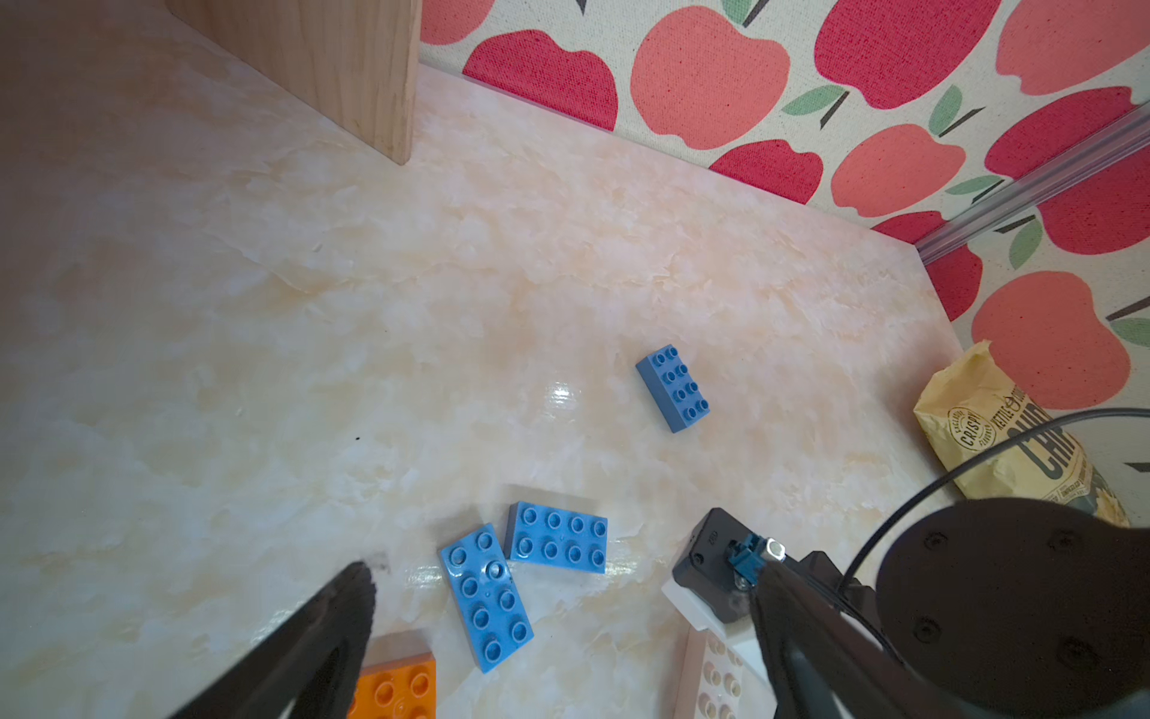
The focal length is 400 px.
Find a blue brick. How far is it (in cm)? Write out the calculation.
Pixel: (497, 622)
Edges: (459, 609), (515, 587)
Span in the image = √((515 - 459)² + (609 - 587)²) = 60 px
Actual span ≈ 3.2 cm
Distance = focal length × actual span / span in the image = 400 × 3.2 / 60 = 21.3 cm
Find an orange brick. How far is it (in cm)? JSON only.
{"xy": [397, 685], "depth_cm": 19.8}
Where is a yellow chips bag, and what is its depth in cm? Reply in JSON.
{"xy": [972, 410], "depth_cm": 43.1}
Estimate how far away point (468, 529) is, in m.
0.254
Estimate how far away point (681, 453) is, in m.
0.338
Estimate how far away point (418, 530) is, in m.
0.244
